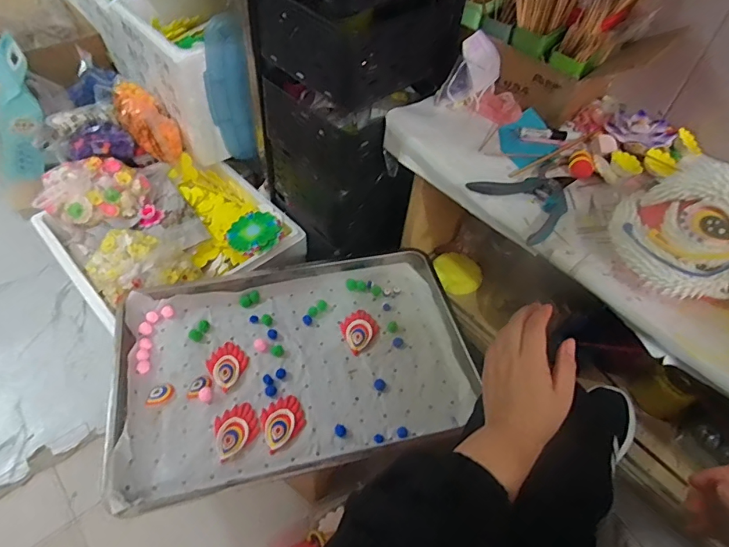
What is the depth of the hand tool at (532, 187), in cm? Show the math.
Opposite edges: (467, 189), (573, 180)
Actual span across the view ≈ 16.8 cm
Span in pixels = √((573 − 467)² + (189 − 180)²) = 106 px
Focal length ≈ 470 px
Distance = focal length × actual span ÷ span in pixels = 470 × 16.8 ÷ 106 = 74.5 cm
